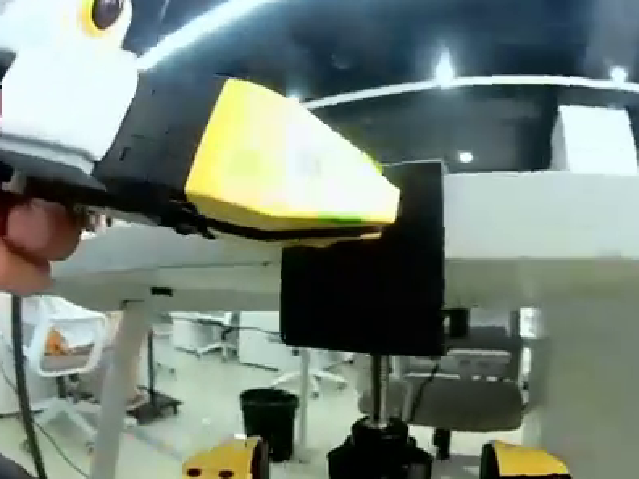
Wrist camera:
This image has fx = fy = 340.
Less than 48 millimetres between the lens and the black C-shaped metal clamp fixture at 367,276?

No.

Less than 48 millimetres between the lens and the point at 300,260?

No.

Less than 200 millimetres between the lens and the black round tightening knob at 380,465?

Yes.

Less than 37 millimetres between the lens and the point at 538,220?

No.

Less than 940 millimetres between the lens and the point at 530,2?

No.

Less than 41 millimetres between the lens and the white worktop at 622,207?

No.

